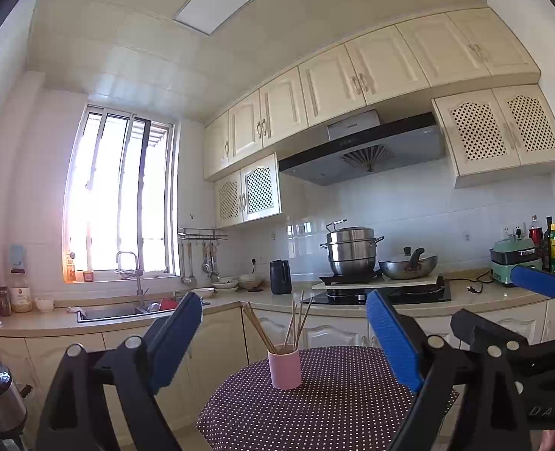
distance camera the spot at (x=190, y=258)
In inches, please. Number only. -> 70.1
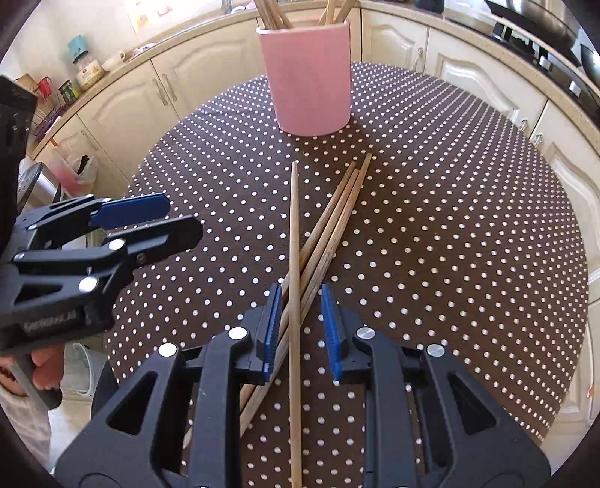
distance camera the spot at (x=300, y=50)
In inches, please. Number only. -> 5.4
